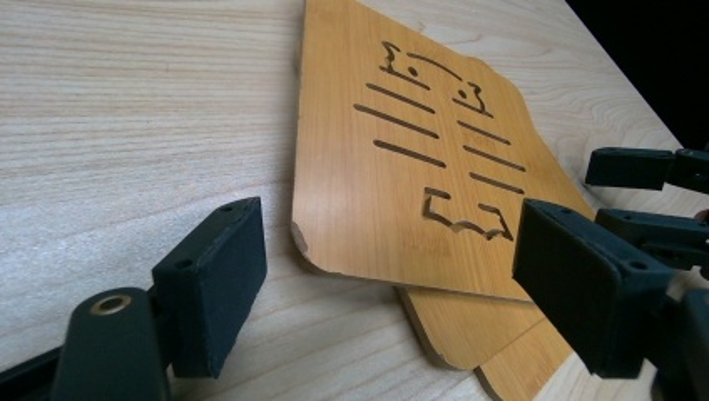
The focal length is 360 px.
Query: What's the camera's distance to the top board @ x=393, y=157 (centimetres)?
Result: 13.1 centimetres, roughly.
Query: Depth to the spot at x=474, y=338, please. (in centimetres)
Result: It's about 12.2 centimetres away.
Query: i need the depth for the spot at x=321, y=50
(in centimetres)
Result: The spot at x=321, y=50 sits about 15.1 centimetres away.
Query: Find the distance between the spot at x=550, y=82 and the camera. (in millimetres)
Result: Roughly 295 millimetres.
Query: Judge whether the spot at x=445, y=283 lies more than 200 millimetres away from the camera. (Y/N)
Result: N
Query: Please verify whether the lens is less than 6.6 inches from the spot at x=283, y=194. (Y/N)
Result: Y
